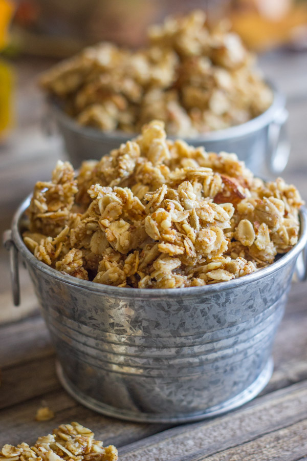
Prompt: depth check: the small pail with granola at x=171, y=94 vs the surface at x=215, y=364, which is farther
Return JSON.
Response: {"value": "small pail with granola at x=171, y=94"}

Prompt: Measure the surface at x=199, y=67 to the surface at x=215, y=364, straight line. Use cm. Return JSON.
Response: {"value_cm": 16.4}

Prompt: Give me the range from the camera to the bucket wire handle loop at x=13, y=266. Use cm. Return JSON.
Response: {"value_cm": 28.9}

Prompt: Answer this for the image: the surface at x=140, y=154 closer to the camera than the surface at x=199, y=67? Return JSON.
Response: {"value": true}

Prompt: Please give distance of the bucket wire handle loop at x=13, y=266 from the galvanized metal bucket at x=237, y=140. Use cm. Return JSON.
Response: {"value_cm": 13.2}

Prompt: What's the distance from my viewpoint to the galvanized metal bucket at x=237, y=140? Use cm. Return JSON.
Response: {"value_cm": 36.7}

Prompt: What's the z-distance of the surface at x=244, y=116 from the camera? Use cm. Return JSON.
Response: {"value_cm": 38.5}

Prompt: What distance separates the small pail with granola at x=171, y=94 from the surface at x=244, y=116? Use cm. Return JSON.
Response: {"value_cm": 3.7}

